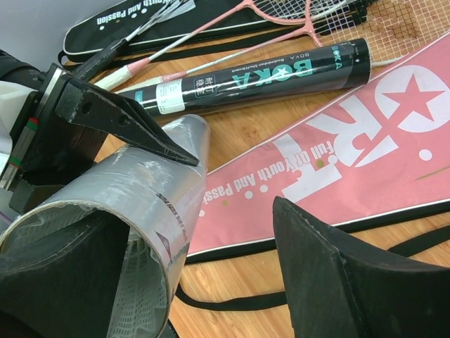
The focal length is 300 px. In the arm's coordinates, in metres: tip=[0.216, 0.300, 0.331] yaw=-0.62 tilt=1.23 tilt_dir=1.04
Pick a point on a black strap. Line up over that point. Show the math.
Black strap: pixel (261, 302)
Spot straight below the gripper: (253, 250)
Gap right in the picture ~ 0.007 m
Gap up in the picture ~ -0.069 m
Picture right, in the arm's axes = (cos(yaw), sin(yaw)) = (cos(-0.62), sin(-0.62)) = (0.814, -0.581)
Picture up, in the arm's axes = (-sin(yaw), cos(yaw)) = (0.581, 0.814)
Move = gap right * picture right + gap up * picture up = 0.007 * (0.814, -0.581) + (-0.069) * (0.581, 0.814) = (-0.034, -0.060) m
New position = tip + move = (0.216, 0.300) + (-0.034, -0.060) = (0.182, 0.240) m
Length of the move = sqrt((-0.034)**2 + (-0.060)**2) = 0.069 m
Lined up to begin with (within 0.02 m)? 0.069 >= 0.02, so no
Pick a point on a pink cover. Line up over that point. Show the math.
Pink cover: pixel (396, 149)
Spot straight below the gripper: (253, 250)
Gap right in the picture ~ 0.206 m
Gap up in the picture ~ 0.130 m
Picture right, in the arm's axes = (cos(yaw), sin(yaw)) = (cos(-0.62), sin(-0.62)) = (0.814, -0.581)
Picture up, in the arm's axes = (-sin(yaw), cos(yaw)) = (0.581, 0.814)
Move = gap right * picture right + gap up * picture up = 0.206 * (0.814, -0.581) + 0.130 * (0.581, 0.814) = (0.243, -0.014) m
New position = tip + move = (0.216, 0.300) + (0.243, -0.014) = (0.459, 0.286) m
Length of the move = sqrt(0.243**2 + (-0.014)**2) = 0.243 m
Lined up to begin with (within 0.02 m)? 0.243 >= 0.02, so no
